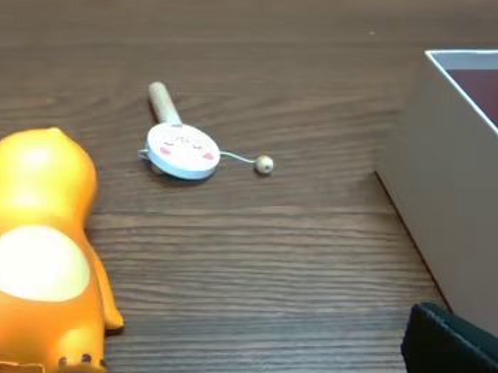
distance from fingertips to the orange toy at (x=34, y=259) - 0.094 meters.
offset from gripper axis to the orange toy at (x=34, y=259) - Left: 0.055 meters / down: 0.038 meters.
